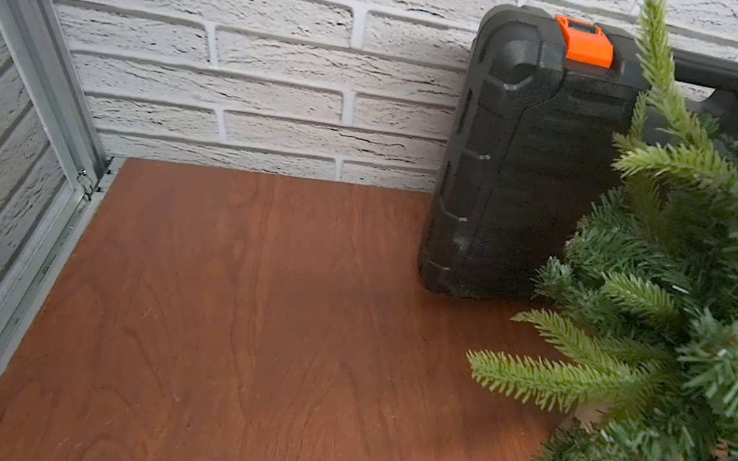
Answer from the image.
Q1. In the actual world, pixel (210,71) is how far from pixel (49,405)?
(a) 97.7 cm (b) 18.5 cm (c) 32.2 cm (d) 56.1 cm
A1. c

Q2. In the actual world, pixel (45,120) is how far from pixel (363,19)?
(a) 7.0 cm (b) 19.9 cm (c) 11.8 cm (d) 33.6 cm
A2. d

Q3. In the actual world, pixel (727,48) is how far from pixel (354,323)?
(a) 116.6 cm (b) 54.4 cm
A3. b

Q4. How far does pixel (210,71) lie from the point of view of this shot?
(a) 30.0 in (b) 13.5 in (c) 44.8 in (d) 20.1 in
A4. d

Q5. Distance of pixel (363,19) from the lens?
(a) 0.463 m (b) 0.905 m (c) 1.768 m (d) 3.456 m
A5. a

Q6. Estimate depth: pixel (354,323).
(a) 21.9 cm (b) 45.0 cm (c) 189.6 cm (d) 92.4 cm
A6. b

